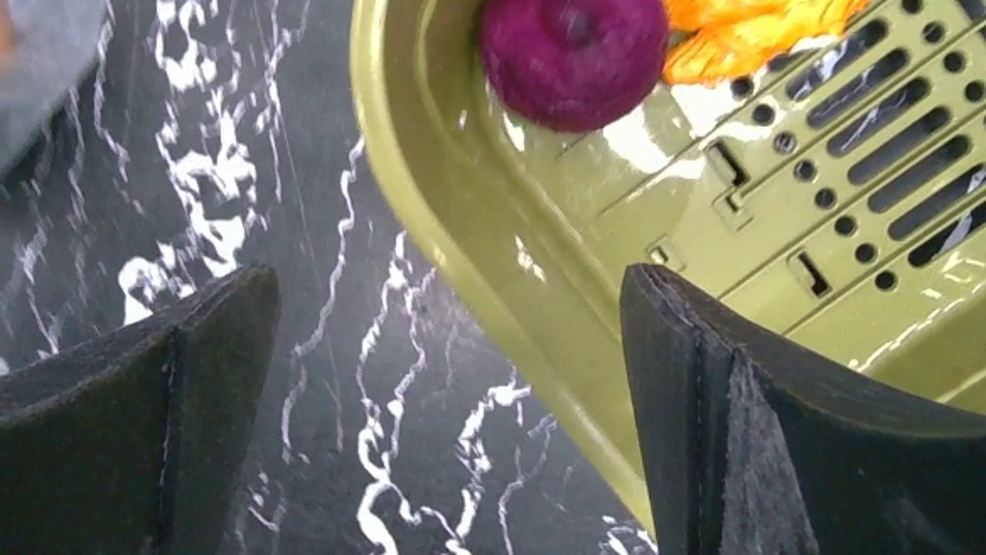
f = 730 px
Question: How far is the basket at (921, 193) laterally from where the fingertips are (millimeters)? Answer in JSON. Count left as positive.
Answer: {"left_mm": -207}

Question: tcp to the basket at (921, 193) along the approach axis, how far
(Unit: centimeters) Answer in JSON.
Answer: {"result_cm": 12.4}

